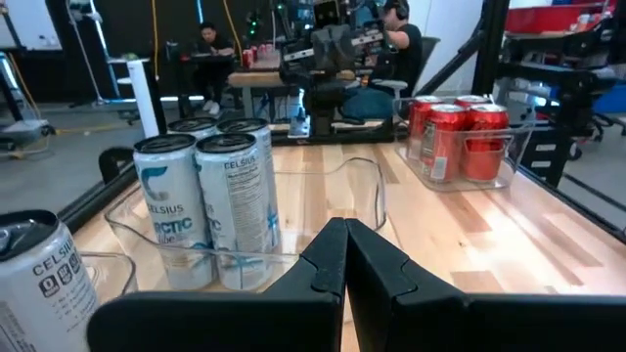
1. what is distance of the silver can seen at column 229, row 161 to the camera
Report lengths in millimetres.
About 275 mm.
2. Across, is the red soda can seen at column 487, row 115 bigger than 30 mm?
Yes.
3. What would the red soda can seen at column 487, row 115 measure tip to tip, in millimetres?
About 127 mm.
